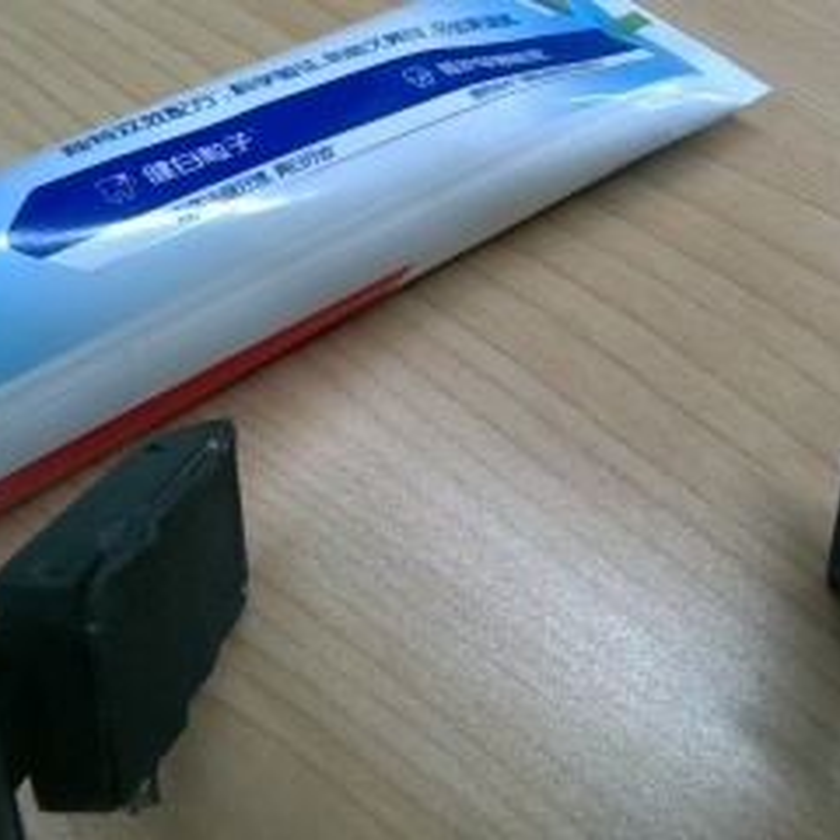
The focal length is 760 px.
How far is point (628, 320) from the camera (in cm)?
12.4
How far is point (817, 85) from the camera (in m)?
0.150
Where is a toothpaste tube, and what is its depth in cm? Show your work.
Pixel: (169, 246)
Endpoints: (116, 123), (249, 369)
Apparent size = √((249 − 116)² + (369 − 123)²) = 280 px
Physical size ≈ 3.7 cm
Depth = focal length × physical size / apparent size = 760 × 3.7 / 280 = 10.0 cm
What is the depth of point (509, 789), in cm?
9.2
